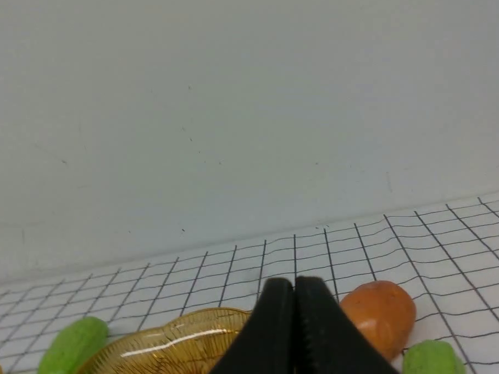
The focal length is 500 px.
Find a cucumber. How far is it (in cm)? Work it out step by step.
Pixel: (430, 356)
Endpoints: (404, 356), (457, 356)
Apparent span = 457 - 404 = 53 px
Actual span ≈ 3.8 cm
Depth = focal length * actual span / apparent span = 500 * 3.8 / 53 = 35.8 cm
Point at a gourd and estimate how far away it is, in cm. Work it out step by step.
Pixel: (378, 307)
Endpoints: (360, 286), (407, 339)
Apparent span = sqrt((407 - 360)^2 + (339 - 286)^2) = 71 px
Actual span ≈ 6.1 cm
Depth = focal length * actual span / apparent span = 500 * 6.1 / 71 = 43.0 cm
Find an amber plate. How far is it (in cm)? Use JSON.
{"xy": [178, 348], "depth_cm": 49.8}
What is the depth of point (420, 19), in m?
0.711
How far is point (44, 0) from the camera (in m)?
0.700
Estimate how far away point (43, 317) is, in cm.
70.0
